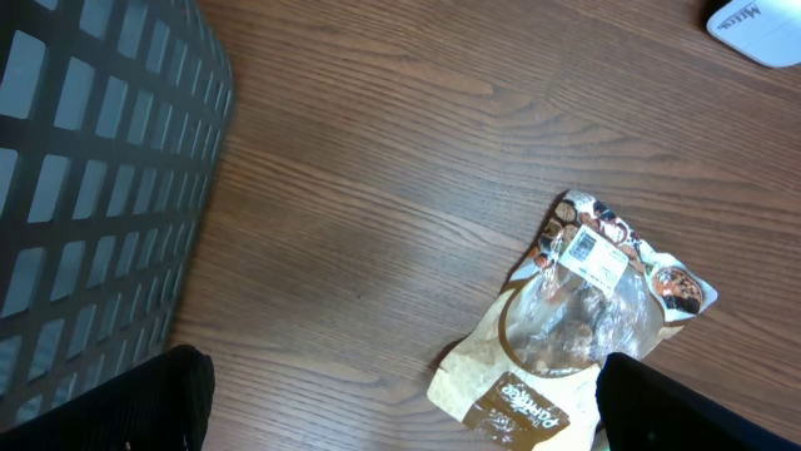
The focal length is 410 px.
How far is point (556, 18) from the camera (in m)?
0.367
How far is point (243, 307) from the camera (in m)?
0.371
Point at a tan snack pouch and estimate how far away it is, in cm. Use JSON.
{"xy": [598, 296], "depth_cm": 34.4}
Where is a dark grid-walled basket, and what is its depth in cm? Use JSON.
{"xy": [118, 85], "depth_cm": 17.9}
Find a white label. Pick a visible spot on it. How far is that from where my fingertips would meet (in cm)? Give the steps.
Where the fingertips would meet: pixel (397, 370), depth ≈ 9.5 cm
White label: pixel (593, 258), depth ≈ 34.8 cm
Forward = object depth - fingertip depth = 34.8 - 9.5 = 25.3 cm
Right of the fingertips ≈ 16.6 cm
Down from the fingertips ≈ -0.6 cm
Distance = sqrt(forward^2 + right^2 + down^2) = sqrt(25.3^2 + 16.6^2 + (-0.6)^2) = 30.3 cm
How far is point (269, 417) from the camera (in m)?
0.377
